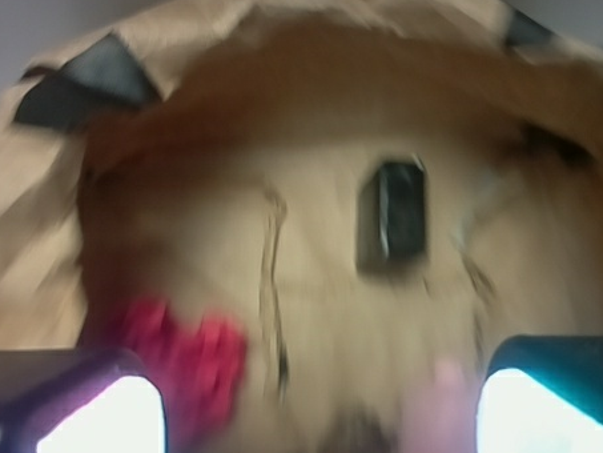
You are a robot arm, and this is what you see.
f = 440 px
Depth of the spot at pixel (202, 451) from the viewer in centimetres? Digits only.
19.2
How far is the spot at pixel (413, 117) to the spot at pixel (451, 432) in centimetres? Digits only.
15.4
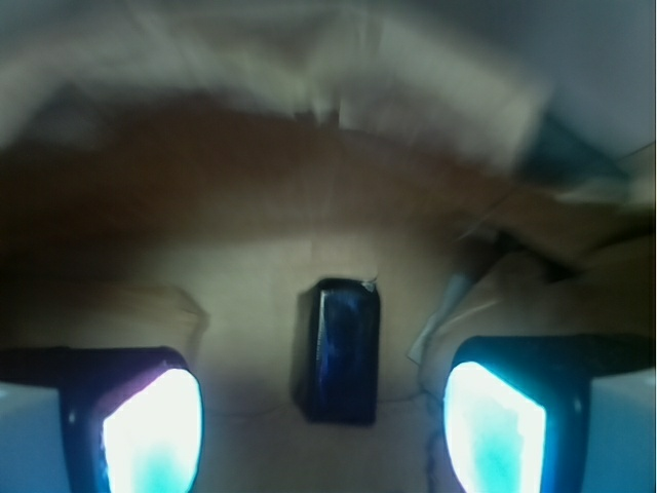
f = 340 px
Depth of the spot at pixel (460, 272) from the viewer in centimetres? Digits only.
15.6
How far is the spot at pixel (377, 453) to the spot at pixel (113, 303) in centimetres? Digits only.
12.4
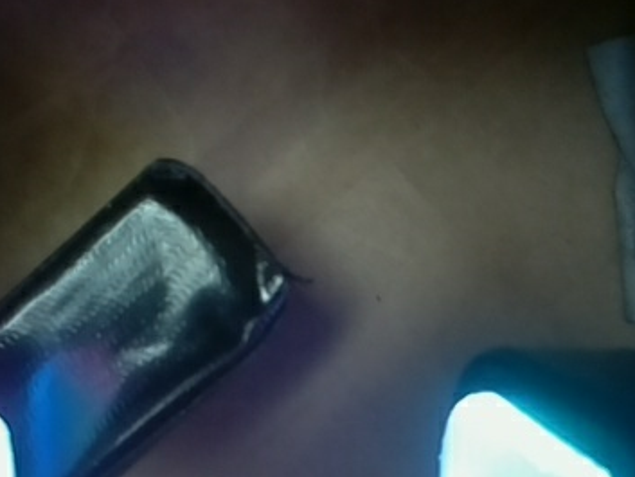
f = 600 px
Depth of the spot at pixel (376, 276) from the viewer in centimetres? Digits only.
10.0
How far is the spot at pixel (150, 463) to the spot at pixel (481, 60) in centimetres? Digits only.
8.7
